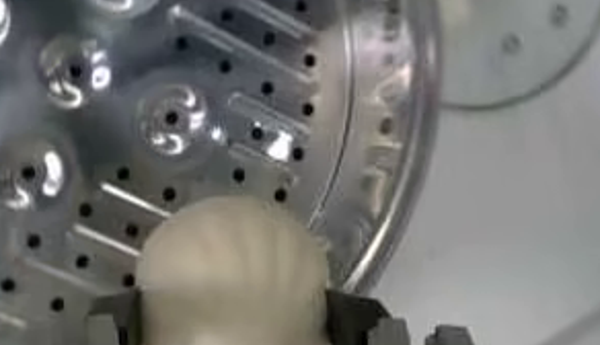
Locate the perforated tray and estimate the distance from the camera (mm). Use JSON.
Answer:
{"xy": [31, 77], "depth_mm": 296}

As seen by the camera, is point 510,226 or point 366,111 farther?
point 510,226

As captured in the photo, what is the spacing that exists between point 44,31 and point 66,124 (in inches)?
1.71

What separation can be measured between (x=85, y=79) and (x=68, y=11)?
3.2cm

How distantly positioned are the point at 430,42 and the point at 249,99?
93 millimetres

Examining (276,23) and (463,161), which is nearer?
(276,23)

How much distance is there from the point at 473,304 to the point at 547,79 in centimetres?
19.2

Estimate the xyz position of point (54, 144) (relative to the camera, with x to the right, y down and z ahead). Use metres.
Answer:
(-0.113, -0.013, 0.301)

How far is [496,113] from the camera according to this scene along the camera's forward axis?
0.573 metres

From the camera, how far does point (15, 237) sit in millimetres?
299

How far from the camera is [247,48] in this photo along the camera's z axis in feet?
1.094

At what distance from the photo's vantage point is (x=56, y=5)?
0.979 feet

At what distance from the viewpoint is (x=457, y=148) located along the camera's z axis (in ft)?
1.837

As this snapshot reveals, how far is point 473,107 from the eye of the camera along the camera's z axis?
1.834 feet

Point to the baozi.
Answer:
(229, 296)

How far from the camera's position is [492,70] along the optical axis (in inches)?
22.15

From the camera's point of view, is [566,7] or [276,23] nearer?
[276,23]

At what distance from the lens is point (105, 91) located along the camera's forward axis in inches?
12.17

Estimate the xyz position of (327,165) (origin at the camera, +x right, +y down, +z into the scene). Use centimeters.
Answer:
(1.3, -0.4, 34.8)
